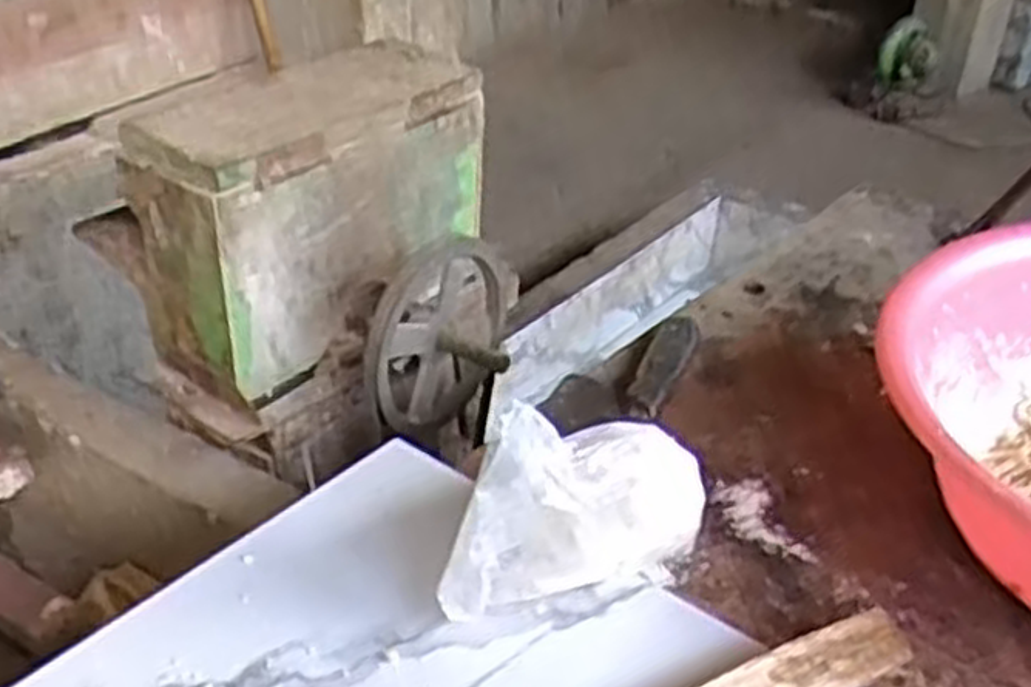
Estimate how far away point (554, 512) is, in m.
0.59
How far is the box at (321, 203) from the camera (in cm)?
111.2
